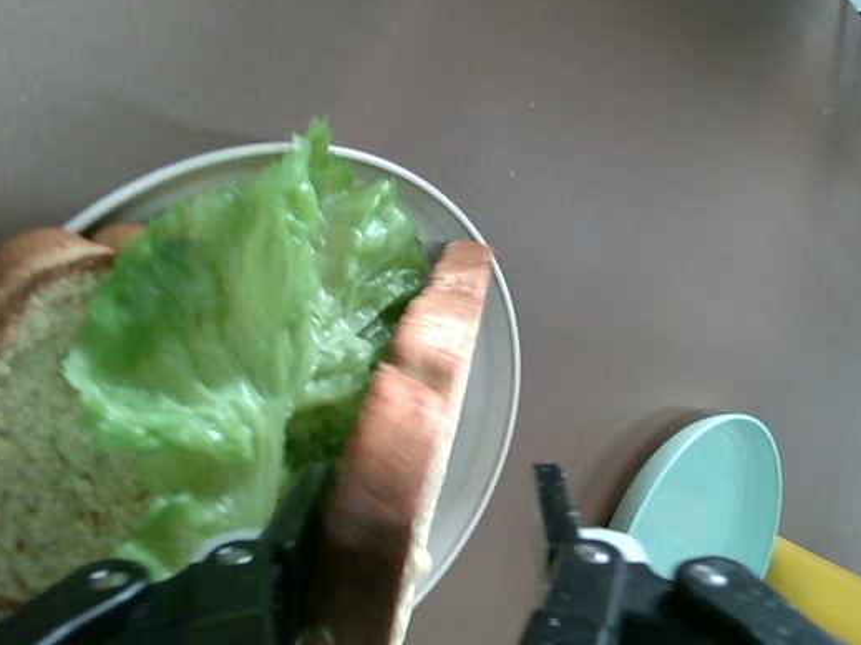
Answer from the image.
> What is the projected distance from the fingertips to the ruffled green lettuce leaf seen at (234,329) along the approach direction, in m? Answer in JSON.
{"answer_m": 0.017}
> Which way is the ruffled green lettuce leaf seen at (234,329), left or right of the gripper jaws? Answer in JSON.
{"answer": "left"}
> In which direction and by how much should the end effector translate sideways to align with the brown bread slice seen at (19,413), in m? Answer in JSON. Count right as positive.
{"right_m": -0.097}
